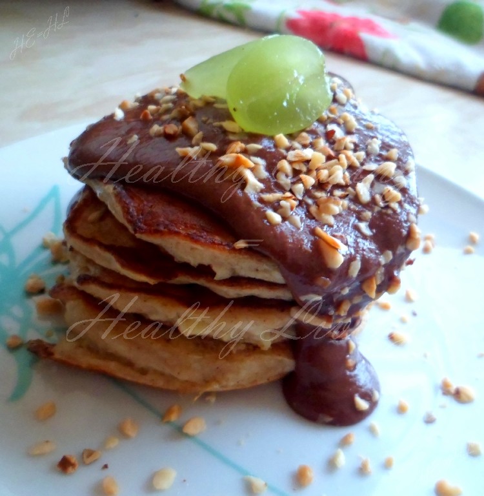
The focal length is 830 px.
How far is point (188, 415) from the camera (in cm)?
20.6
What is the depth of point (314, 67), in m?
0.210
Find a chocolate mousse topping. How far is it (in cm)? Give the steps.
Pixel: (288, 210)
Edges: (149, 93), (376, 298)
Size in the image = √((376 − 149)² + (298 − 93)²) = 306 px
Real size ≈ 7.3 cm
Depth = focal length × real size ÷ size in the image = 830 × 7.3 ÷ 306 = 19.8 cm
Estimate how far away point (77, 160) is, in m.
0.205
